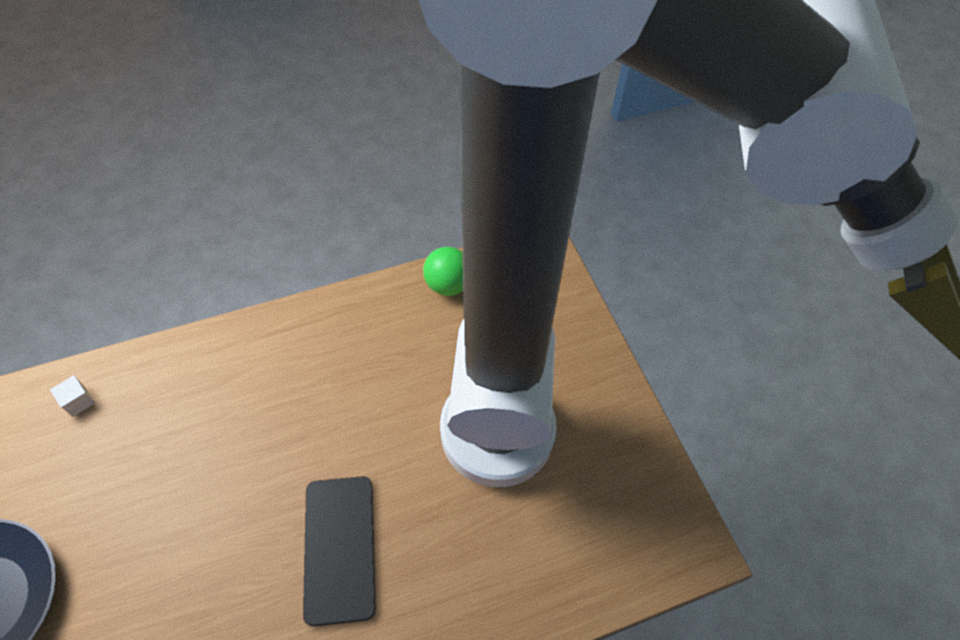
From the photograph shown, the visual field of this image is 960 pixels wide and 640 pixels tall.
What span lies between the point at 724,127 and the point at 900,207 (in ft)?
6.382

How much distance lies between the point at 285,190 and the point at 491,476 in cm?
156.2

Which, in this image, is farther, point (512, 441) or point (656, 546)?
point (656, 546)

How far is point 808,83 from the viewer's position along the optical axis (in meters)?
0.441

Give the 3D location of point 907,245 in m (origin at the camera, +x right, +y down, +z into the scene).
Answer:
(0.318, -0.055, 0.528)

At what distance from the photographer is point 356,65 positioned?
2445 millimetres

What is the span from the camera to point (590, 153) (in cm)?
224.9

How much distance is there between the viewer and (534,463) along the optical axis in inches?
32.54

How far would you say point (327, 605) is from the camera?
76.6 centimetres

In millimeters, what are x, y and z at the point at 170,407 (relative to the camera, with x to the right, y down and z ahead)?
(-389, 110, 892)

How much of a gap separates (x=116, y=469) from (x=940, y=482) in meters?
1.774

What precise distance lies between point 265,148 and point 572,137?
6.565 feet

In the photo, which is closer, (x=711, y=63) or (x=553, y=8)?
(x=553, y=8)

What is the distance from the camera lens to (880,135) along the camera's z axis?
0.468 meters

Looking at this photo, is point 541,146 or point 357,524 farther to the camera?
point 357,524

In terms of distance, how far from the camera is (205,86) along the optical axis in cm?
237.5

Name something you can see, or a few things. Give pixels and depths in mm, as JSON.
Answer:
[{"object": "phone", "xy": [339, 552], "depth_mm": 795}]

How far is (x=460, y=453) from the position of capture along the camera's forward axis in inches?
32.71
